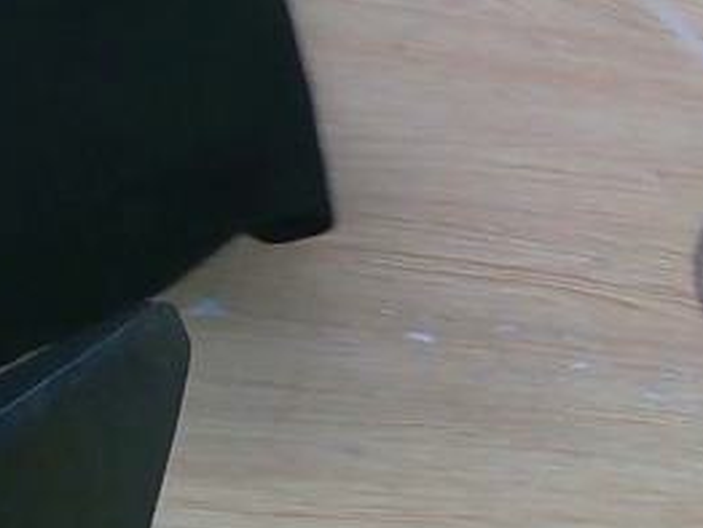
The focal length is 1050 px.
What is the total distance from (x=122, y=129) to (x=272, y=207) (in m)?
0.048

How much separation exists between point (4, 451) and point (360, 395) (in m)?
0.223

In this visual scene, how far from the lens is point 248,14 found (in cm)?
33.8

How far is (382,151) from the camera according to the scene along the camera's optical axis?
1.184ft

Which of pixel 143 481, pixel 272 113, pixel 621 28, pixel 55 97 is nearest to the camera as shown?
pixel 143 481

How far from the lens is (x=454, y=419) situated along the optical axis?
0.321 meters

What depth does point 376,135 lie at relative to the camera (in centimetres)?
36.3

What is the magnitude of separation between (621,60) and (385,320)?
147mm

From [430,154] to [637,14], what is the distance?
0.114 metres

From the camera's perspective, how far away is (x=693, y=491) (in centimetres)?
31.9

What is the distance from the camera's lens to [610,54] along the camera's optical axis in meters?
0.394

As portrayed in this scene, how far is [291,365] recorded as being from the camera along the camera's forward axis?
32.2 cm

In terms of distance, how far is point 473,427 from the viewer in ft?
1.050

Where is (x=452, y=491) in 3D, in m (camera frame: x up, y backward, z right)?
(-0.067, -0.310, 0.030)

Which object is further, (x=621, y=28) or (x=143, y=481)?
(x=621, y=28)

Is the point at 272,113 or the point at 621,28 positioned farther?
the point at 621,28

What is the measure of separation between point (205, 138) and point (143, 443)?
0.192m

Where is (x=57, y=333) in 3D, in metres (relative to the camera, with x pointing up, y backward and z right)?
(-0.019, -0.310, -0.082)

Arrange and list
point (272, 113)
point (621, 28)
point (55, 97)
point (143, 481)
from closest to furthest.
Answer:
point (143, 481), point (55, 97), point (272, 113), point (621, 28)

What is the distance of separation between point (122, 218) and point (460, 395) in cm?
11.3

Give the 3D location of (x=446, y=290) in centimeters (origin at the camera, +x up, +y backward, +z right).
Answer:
(-0.9, -34.0, 3.1)

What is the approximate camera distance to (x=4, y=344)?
1.000ft

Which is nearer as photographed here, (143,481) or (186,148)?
(143,481)
